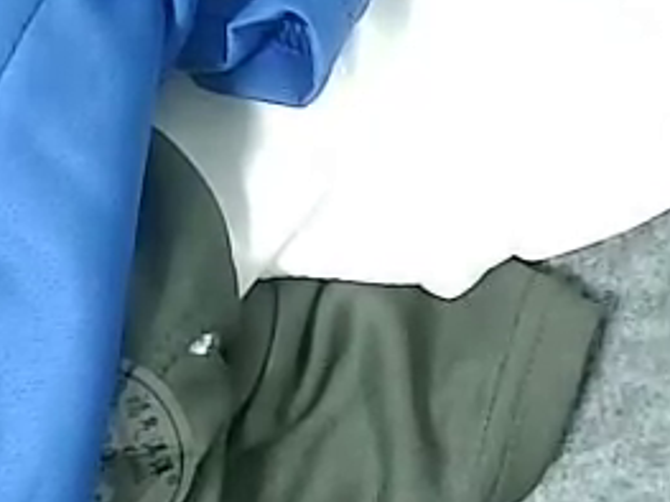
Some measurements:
the dark olive shirt at (342, 414) depth (metres) = 0.26
the spot at (192, 19) z distance from camera (metres) = 0.23
the spot at (243, 141) depth value (metres) = 0.25
distance from camera to the spot at (638, 80) (metres) = 0.25
sensor-to-spot at (36, 355) distance (metres) = 0.21
estimated depth of the white shirt at (523, 108) (metres) = 0.26
the spot at (569, 128) camera distance (metres) = 0.25
camera depth of the spot at (189, 322) (metres) = 0.23
